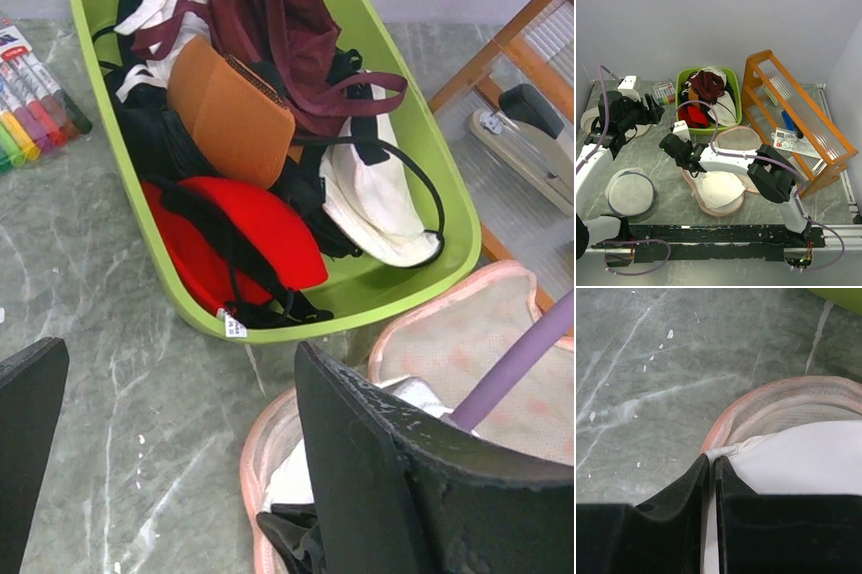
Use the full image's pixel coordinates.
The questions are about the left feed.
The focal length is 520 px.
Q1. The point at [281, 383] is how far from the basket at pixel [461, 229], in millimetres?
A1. 195 millimetres

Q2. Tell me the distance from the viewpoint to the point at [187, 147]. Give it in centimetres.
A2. 36.4 centimetres

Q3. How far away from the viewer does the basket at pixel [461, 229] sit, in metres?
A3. 0.454 metres

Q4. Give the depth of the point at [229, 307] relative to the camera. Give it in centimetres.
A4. 33.6 centimetres

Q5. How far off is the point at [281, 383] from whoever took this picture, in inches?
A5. 16.3 inches

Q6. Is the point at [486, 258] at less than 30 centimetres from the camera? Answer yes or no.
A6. No

